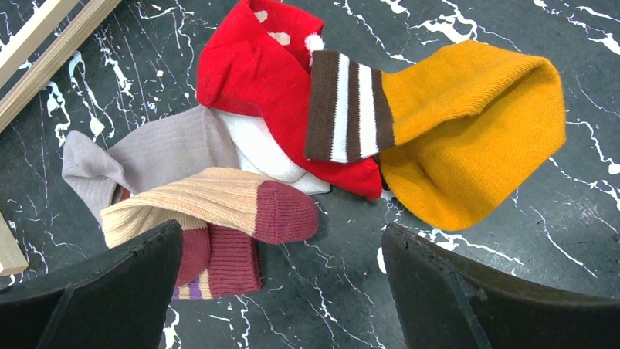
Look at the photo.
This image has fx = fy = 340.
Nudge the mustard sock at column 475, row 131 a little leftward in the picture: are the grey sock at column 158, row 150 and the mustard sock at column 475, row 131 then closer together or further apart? Closer together.
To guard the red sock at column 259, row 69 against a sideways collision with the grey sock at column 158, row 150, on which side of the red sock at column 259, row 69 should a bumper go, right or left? Left.
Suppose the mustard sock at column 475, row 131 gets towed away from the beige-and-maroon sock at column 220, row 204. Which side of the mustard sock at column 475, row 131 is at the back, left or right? Left.
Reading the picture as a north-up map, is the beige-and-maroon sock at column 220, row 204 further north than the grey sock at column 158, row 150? No.
